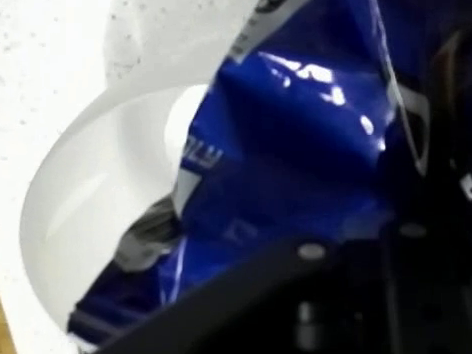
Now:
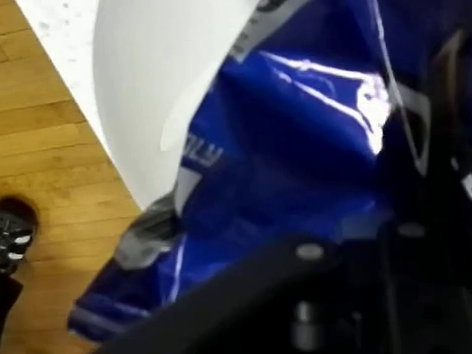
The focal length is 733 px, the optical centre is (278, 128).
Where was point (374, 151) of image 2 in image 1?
moved
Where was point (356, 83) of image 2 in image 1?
moved
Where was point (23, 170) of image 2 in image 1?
out of view
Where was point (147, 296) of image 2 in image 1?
on the gripper
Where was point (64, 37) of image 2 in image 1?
out of view
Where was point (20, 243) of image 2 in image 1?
out of view
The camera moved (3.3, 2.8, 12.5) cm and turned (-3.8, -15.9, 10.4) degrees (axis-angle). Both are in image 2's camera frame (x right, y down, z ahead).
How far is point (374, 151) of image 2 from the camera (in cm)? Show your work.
Match in image 1: it moved, so can't triangulate
Estimated depth ≈ 14.6 cm
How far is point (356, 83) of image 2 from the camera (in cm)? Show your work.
Match in image 1: it moved, so can't triangulate
Estimated depth ≈ 14.2 cm
